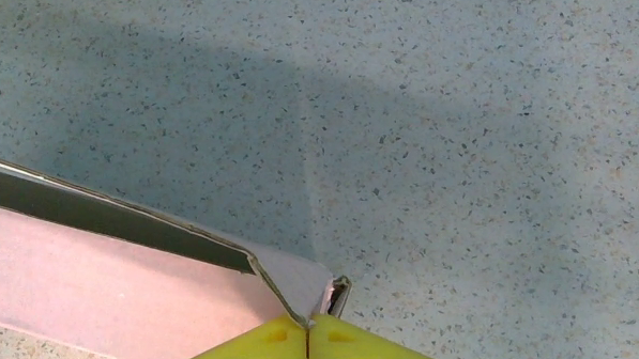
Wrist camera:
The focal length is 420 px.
Q: In the wrist camera image, what side-to-side and up-down translation aligns the tool tip with the box at 87,275?
(1) 53 millimeters left and 9 millimeters up
(2) 53 millimeters right and 9 millimeters up
A: 1
Q: How far forward must the end effector still travel before its fingertips come level with the box at 87,275? Report lengths in mm.
A: 11 millimeters.
